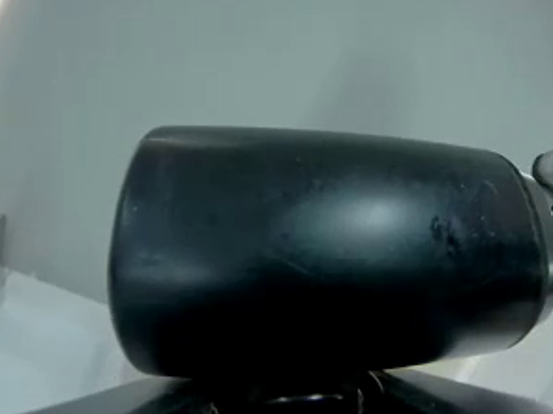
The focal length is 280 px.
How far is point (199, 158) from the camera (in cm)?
7.6
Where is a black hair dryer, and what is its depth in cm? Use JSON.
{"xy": [325, 246], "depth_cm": 7.1}
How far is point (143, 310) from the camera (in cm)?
6.8
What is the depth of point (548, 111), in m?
0.693
